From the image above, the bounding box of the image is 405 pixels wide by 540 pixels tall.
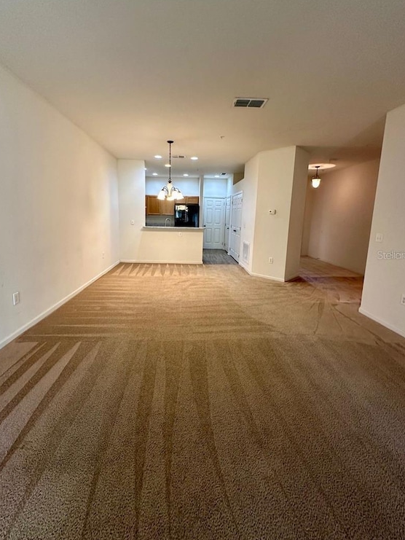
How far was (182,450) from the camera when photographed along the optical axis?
1477mm

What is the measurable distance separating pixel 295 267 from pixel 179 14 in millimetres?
4860

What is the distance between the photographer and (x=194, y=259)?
6.58m

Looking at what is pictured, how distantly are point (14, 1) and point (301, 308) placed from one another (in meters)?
4.29

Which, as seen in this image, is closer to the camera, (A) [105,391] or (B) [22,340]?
(A) [105,391]

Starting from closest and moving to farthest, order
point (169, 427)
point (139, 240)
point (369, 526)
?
point (369, 526) < point (169, 427) < point (139, 240)

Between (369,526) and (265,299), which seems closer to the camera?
(369,526)

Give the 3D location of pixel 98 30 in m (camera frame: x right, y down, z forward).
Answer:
(-0.78, -1.80, 1.61)

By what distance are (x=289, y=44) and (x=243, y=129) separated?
189 cm

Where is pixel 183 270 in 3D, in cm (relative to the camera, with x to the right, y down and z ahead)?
(-51, -3, 589)

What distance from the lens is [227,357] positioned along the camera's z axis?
2.40 m

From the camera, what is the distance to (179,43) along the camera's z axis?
1.73 meters

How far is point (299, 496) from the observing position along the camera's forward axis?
1.29m

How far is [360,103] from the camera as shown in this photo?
2.70 m

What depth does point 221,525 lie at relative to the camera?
116cm

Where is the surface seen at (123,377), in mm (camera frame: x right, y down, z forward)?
(-682, 902, 2040)

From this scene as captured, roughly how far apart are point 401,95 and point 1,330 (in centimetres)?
489

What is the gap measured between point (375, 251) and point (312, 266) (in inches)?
139

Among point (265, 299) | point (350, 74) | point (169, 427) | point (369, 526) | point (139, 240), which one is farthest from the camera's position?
point (139, 240)

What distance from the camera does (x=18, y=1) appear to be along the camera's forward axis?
1.37 m

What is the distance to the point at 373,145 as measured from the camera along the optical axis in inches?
169

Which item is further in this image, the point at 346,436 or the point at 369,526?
the point at 346,436

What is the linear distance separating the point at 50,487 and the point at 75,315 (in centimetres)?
214
